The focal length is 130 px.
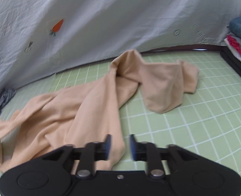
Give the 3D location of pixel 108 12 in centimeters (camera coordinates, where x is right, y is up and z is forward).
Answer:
(-3.9, 27.3, 33.1)

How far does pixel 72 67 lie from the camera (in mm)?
475

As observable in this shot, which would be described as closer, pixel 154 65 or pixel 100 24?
pixel 154 65

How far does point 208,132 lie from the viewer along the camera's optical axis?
199mm

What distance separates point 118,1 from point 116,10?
3.4 centimetres

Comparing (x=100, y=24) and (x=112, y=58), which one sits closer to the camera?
(x=100, y=24)

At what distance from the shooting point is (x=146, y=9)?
0.33 metres

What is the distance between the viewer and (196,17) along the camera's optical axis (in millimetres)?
319

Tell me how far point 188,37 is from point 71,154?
509mm

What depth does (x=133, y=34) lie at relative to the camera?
1.296ft

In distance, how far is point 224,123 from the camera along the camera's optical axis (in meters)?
0.20

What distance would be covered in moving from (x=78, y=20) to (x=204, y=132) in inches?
18.51

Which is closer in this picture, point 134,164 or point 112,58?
point 134,164

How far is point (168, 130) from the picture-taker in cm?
22.4

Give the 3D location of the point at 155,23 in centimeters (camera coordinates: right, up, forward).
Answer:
(11.7, 25.4, 36.1)

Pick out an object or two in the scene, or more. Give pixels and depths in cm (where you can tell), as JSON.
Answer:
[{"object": "beige garment", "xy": [92, 107]}, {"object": "green grid mat", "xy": [195, 120], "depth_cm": 22.6}]

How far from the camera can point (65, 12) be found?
0.32 m

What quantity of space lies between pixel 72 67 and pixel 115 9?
0.28 meters
